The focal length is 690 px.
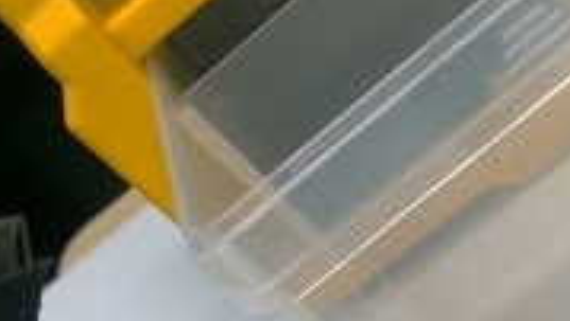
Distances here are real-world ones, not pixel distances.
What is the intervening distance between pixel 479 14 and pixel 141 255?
0.30m

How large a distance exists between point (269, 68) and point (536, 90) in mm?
86

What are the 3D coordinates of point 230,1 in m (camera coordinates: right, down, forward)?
(-0.015, -0.043, 0.193)

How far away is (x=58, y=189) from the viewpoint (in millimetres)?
1162

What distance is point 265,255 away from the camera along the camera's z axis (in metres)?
0.10

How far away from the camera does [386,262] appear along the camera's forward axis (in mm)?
126

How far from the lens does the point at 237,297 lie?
105 mm

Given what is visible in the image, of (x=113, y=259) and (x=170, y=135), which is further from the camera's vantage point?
(x=113, y=259)

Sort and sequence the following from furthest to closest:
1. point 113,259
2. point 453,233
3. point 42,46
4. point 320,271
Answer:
point 113,259, point 42,46, point 453,233, point 320,271

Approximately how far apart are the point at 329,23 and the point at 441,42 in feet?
0.26

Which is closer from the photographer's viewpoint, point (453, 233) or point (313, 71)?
point (453, 233)

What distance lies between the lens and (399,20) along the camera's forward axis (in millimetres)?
184

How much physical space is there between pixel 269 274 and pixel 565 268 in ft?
0.23

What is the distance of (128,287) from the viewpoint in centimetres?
35.7

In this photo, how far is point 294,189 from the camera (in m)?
0.10

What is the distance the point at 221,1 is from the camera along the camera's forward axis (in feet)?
0.63

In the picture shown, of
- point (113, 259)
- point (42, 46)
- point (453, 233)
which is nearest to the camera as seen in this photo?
point (453, 233)

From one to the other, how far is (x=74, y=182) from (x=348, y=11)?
103.8 centimetres

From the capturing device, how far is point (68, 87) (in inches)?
7.01

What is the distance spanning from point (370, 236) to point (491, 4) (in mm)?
38

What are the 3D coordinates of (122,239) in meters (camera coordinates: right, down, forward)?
(-0.094, 0.047, 0.405)

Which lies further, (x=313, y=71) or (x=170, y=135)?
(x=313, y=71)

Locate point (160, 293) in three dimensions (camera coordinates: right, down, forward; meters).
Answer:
(-0.059, 0.064, 0.330)
